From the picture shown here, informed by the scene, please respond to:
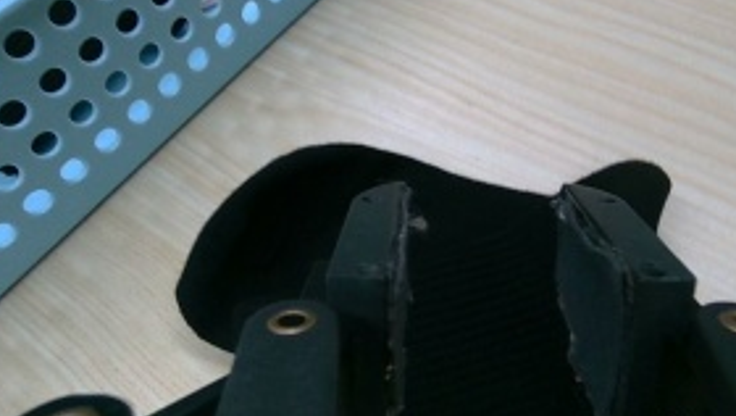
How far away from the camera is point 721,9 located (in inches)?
9.01

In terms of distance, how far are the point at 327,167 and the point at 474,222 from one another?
56 millimetres

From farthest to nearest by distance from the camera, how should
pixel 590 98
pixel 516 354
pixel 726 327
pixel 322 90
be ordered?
pixel 322 90 > pixel 590 98 > pixel 516 354 > pixel 726 327

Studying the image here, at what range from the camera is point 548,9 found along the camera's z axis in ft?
0.801

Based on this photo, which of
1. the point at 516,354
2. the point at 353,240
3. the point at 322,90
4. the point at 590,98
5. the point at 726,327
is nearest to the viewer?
the point at 726,327

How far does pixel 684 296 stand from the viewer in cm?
6.9

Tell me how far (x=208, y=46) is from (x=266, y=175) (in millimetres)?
65

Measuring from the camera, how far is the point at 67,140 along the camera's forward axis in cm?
20.0

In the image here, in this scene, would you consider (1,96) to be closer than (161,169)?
Yes

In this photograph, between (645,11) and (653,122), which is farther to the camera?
(645,11)

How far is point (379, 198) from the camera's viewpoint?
0.101 metres

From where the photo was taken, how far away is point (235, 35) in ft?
0.772

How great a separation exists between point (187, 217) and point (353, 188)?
0.063 m

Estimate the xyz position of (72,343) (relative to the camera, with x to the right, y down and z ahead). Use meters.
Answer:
(-0.097, 0.045, 0.201)

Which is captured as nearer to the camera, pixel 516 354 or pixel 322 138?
pixel 516 354

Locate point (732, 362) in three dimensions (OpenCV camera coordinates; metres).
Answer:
(0.040, 0.017, 0.059)

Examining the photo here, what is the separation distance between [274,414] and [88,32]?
0.547 feet

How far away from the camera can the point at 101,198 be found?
0.223 m

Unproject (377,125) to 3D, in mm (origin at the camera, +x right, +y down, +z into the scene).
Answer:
(4, -33, 227)

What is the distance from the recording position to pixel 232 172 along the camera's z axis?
0.226 m

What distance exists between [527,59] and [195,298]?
0.516 ft

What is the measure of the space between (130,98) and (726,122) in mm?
220

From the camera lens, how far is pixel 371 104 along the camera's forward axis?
0.232m
